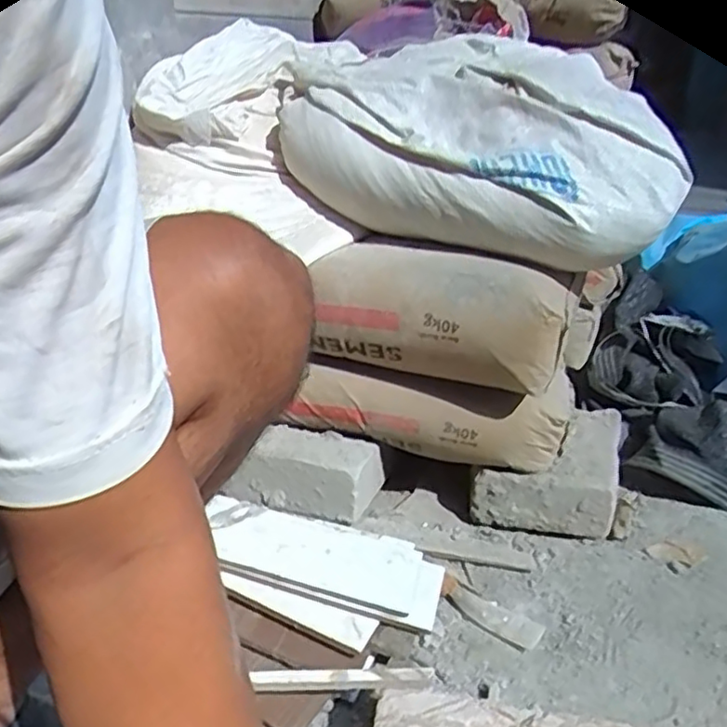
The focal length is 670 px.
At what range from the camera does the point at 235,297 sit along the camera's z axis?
36.4 cm

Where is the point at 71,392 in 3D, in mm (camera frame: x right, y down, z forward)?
(-109, 11, 251)

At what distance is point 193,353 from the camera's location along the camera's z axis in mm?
359

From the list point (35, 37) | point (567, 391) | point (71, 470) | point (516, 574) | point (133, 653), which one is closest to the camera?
point (35, 37)

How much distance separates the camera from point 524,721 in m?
0.523

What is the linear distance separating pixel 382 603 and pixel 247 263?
1.356 feet

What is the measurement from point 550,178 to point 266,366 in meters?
0.441

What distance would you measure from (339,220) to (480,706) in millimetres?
536

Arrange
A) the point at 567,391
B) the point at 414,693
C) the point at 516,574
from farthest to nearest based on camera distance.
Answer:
the point at 567,391 > the point at 516,574 > the point at 414,693

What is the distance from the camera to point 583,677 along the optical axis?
2.117ft

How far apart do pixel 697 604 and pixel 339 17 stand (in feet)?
4.309

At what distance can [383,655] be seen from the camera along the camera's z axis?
0.630 metres

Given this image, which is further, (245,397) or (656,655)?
(656,655)

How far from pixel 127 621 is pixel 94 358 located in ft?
0.384

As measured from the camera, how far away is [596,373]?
1127 mm

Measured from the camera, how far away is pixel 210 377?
365 mm

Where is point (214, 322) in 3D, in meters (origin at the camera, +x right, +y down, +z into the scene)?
(-0.080, -0.022, 0.360)

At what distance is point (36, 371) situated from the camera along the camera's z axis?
24.3 cm

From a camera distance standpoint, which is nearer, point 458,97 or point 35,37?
point 35,37

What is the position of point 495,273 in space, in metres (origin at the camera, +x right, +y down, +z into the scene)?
(0.140, -0.096, 0.717)

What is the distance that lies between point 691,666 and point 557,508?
0.208 meters

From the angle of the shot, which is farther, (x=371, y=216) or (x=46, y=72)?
(x=371, y=216)

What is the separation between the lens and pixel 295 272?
0.399 metres
